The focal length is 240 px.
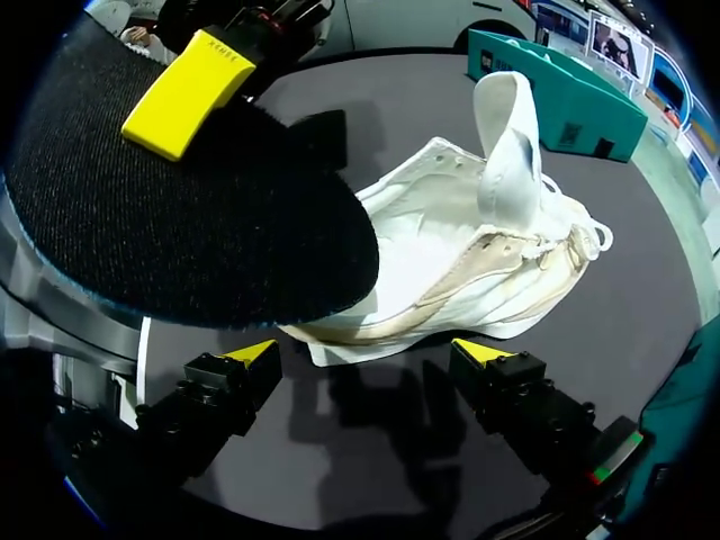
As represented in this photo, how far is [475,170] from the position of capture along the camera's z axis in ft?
0.42

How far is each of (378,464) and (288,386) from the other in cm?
9.9

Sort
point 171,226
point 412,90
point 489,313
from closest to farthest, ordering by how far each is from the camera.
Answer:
1. point 171,226
2. point 489,313
3. point 412,90

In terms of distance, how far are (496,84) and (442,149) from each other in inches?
1.96

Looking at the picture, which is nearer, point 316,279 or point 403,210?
point 316,279

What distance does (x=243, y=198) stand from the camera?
0.06 metres

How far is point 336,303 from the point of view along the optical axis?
7.5 centimetres

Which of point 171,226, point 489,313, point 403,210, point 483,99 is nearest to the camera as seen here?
point 171,226

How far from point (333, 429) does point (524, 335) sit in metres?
0.17

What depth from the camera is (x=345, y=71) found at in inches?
21.08

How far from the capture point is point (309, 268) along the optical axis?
7.0cm

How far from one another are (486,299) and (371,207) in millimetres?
87

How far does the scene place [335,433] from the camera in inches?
5.88

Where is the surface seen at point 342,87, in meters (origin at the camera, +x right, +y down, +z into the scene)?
(-0.054, -0.409, 0.459)

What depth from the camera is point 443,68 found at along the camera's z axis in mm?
478

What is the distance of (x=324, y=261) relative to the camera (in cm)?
7.7

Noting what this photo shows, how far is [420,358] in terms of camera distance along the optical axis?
0.561 ft

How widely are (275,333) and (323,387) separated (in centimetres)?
6.7

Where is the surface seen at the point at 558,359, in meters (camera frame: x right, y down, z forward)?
(0.168, 0.087, 0.143)

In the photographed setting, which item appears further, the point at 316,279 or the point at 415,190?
the point at 415,190

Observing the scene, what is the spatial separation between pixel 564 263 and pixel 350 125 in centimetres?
35.6

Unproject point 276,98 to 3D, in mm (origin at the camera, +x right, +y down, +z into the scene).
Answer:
(-242, -436, 508)

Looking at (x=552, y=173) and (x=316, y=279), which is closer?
(x=316, y=279)
